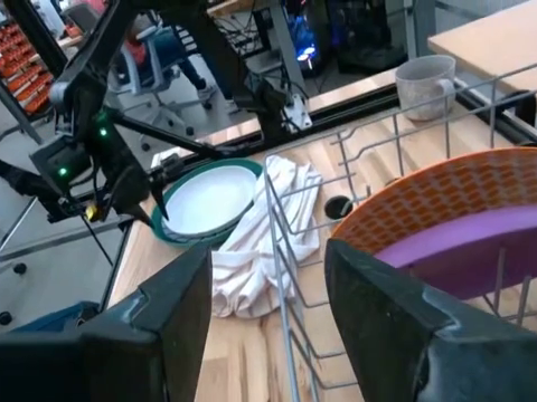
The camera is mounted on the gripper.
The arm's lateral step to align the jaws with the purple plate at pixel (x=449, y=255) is 132 millimeters to the right.
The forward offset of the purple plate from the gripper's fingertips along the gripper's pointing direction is 115 millimeters.
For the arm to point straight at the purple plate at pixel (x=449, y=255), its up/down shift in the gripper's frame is 62 millimeters down.
